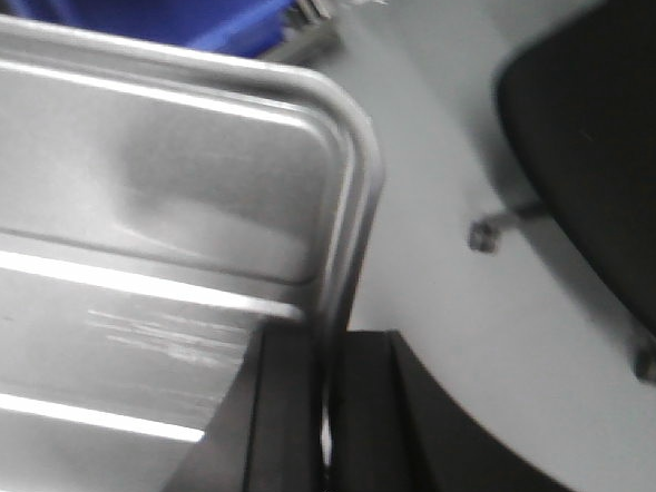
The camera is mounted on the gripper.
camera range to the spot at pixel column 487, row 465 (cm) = 7.2
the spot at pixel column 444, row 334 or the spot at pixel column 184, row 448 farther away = spot at pixel column 444, row 334
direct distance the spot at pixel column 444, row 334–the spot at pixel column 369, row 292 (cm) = 16.0
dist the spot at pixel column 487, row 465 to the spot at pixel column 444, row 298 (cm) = 97.1
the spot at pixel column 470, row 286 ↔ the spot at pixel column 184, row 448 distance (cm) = 90.8
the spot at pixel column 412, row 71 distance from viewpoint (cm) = 108.9
